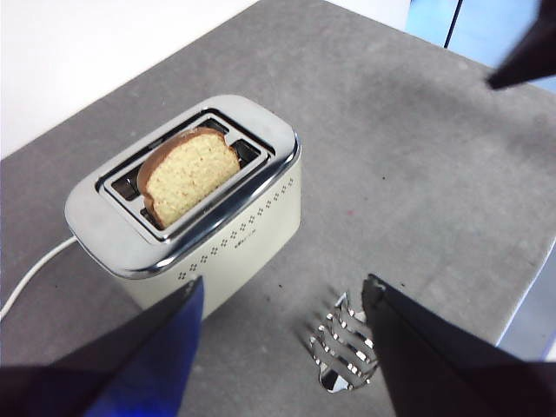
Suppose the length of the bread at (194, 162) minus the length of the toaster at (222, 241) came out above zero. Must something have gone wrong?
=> Yes
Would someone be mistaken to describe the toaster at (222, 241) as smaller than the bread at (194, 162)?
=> Yes
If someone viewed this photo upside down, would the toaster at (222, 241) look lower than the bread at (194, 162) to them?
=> No
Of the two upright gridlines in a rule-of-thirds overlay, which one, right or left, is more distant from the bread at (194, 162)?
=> Right
